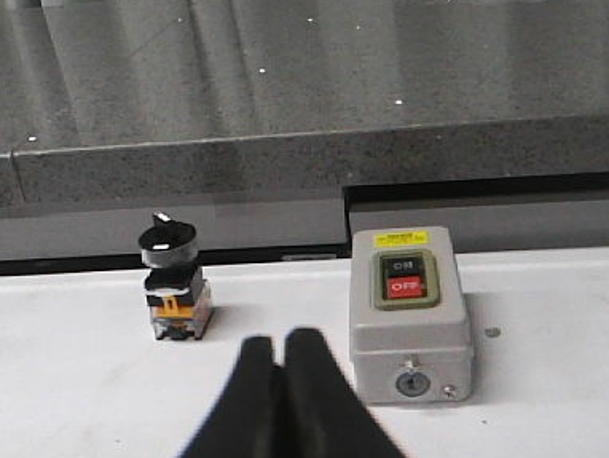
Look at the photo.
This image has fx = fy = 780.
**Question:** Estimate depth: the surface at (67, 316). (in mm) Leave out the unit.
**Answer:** 509

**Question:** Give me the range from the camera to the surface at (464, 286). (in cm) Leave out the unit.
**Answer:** 48.3

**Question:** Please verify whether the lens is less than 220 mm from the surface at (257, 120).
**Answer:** no

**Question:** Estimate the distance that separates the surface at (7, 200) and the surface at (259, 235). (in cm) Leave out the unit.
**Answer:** 17.5

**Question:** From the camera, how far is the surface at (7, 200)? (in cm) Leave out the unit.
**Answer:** 53.4

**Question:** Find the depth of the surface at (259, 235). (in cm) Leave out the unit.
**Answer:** 53.2

